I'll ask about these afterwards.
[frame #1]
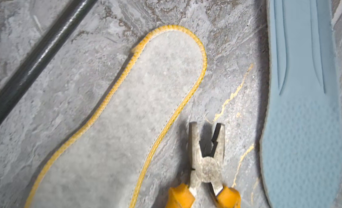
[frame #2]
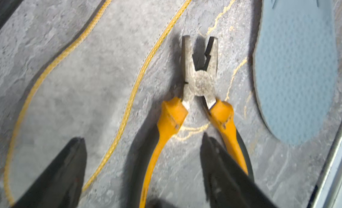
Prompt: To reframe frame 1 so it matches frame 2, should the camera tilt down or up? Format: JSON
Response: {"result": "down"}

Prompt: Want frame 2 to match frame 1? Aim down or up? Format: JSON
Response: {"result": "up"}

